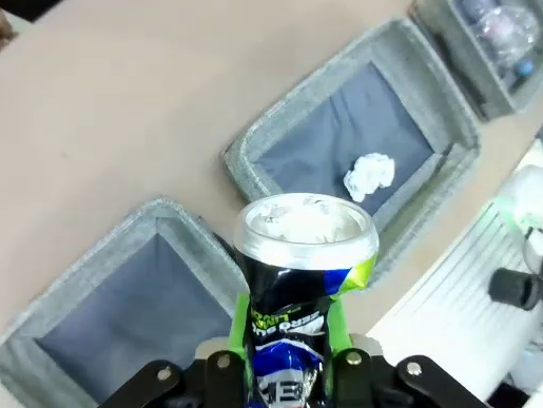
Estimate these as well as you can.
**Question:** What is the distance between the camera and the point at column 334, row 336? Answer in a sentence.
**Answer:** The point at column 334, row 336 lies at roughly 11.4 cm from the camera.

**Question:** how far away is the point at column 404, row 188 from the camera in this shot
Answer in a sentence.
**Answer:** The depth of the point at column 404, row 188 is 50.0 cm.

**Question:** As seen in the photo, which lies farther from the camera: the point at column 140, row 122 or the point at column 302, row 268? Answer in a sentence.
**Answer:** Of the point at column 140, row 122 and the point at column 302, row 268, the one farther from the camera is the point at column 140, row 122.

**Question:** Find which of the point at column 486, row 282 and the point at column 170, row 245 lies farther from the camera. Answer in a sentence.
**Answer:** Seen from the camera, of the point at column 486, row 282 and the point at column 170, row 245 the further one is the point at column 486, row 282.

**Question:** Straight-line distance, the point at column 334, row 336 to the point at column 486, row 282? Answer in a sentence.
**Answer:** Taking depth into account, the point at column 334, row 336 and the point at column 486, row 282 are 77.8 cm apart.

**Question:** I want to know how far the point at column 14, row 86 is from the camera. Answer in a sentence.
**Answer:** Looking through the camera, the point at column 14, row 86 is about 37.3 cm away.

